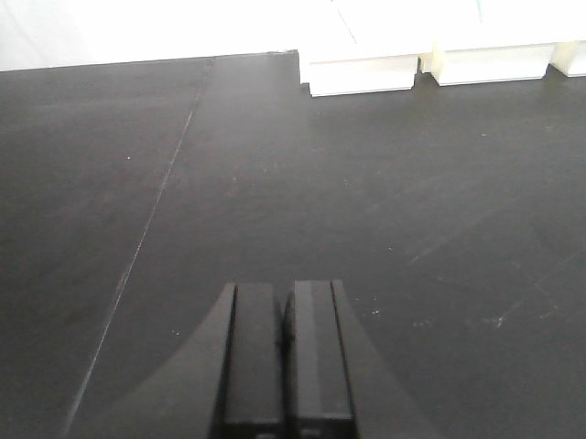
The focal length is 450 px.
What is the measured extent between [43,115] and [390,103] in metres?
0.445

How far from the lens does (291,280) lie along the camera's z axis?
31.7 cm

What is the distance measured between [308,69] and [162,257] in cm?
31.3

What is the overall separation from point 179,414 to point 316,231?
29.3 centimetres

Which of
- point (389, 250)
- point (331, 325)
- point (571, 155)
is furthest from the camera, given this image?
point (571, 155)

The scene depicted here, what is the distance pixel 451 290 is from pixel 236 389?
251 millimetres

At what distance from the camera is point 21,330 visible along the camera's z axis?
29.8 centimetres

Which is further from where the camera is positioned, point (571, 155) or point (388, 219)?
point (571, 155)

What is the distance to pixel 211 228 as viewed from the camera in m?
0.372

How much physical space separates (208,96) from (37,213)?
279 mm

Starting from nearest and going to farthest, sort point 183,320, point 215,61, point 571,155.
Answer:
1. point 183,320
2. point 571,155
3. point 215,61

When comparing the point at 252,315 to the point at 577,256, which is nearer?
the point at 252,315

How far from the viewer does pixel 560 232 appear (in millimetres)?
334

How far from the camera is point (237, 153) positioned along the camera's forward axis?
0.473 metres

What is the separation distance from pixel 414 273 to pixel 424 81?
1.167 ft

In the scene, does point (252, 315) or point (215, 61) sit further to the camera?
point (215, 61)

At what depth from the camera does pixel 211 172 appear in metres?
0.445

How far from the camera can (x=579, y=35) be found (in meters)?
0.518

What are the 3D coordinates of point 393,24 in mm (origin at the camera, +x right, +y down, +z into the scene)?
(174, -276, 718)

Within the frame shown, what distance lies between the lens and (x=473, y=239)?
33.6cm

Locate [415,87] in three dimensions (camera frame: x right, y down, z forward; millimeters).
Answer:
(168, -142, 576)

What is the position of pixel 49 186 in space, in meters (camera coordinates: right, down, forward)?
(-0.228, -0.012, 0.446)

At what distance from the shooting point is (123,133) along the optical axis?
534 mm
